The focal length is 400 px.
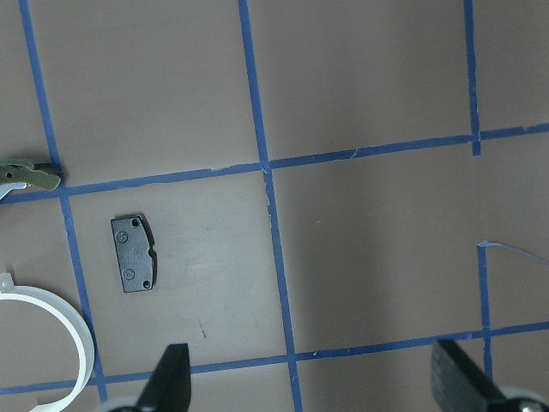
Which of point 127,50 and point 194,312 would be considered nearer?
point 127,50

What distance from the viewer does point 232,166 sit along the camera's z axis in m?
0.459

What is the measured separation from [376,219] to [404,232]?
3.7cm

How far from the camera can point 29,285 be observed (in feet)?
1.573

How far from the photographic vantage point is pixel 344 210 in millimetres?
466

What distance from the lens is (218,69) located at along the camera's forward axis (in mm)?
445

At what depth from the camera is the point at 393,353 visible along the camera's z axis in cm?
49.0

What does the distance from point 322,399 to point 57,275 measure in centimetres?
35.9

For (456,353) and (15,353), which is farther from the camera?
(15,353)

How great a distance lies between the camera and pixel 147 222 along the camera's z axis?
1.536 feet

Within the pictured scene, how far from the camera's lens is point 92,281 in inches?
18.85

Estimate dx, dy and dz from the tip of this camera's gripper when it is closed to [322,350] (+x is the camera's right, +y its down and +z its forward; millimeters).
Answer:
(43, 119, 330)

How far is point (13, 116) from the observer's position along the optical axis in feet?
1.484

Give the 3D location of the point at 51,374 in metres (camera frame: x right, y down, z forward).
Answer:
(-0.282, 0.209, 0.495)

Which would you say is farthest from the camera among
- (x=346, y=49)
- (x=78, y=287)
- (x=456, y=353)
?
(x=78, y=287)

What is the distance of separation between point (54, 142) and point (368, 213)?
1.220ft

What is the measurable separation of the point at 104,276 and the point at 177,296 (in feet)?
0.299

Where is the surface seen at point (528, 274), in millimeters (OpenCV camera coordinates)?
(302, 80, 475)

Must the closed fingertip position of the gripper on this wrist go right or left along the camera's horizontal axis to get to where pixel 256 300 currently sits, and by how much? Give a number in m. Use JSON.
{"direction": "left", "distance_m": 0.038}

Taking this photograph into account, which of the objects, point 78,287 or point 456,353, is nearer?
point 456,353

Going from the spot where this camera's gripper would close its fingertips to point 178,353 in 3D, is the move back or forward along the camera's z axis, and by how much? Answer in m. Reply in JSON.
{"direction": "back", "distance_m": 0.025}

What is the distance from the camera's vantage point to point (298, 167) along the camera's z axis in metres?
0.459

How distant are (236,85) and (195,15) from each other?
0.283 feet

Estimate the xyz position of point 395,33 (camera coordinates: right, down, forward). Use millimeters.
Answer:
(130, -192, 438)

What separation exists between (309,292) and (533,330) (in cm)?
28.0

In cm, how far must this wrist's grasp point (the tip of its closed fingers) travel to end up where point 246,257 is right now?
31.7

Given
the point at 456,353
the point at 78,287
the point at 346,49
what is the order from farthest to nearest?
the point at 78,287 → the point at 346,49 → the point at 456,353
